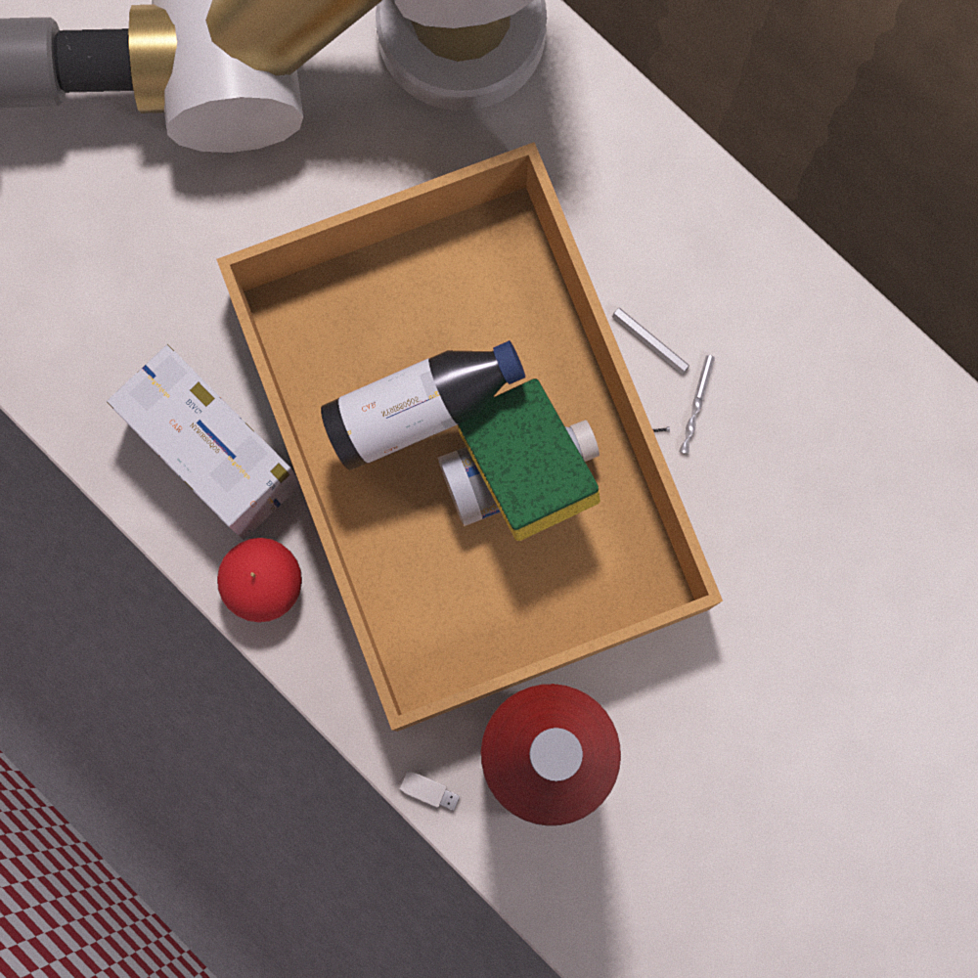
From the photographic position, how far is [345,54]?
1326mm

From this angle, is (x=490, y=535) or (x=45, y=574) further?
(x=45, y=574)

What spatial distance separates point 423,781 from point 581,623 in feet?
0.563

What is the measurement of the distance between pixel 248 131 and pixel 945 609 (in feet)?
2.173

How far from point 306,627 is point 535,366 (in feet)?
0.901

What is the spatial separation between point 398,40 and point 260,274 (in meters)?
0.221

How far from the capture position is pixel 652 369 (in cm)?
128.3

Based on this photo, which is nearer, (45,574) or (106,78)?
(106,78)

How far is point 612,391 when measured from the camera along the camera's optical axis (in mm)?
1263

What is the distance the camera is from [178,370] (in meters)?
1.204

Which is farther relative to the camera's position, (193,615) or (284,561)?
(193,615)

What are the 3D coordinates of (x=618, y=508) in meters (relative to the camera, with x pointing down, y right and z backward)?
(0.015, 0.102, -1.262)

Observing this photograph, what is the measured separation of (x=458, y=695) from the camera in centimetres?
116.6

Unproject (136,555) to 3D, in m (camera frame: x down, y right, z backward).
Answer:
(0.079, -0.424, -1.928)

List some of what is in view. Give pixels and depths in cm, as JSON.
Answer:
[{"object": "bottle", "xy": [417, 402], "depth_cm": 116.1}, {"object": "sponge", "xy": [529, 461], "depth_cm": 117.8}]

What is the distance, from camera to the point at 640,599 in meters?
1.250

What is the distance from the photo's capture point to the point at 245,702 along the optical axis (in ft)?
6.232

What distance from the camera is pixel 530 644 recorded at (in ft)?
4.083
